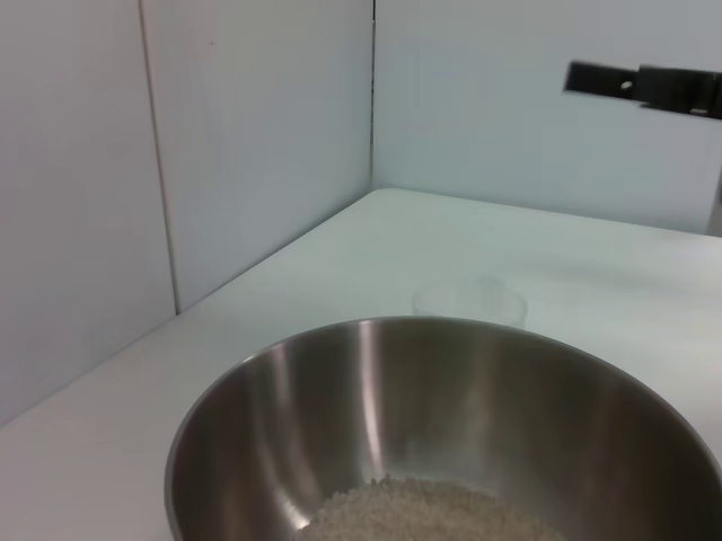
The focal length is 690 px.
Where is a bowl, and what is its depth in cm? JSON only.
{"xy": [372, 417], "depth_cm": 39.1}
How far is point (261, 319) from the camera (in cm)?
56.7
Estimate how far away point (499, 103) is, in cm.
78.5
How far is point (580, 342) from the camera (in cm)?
53.2
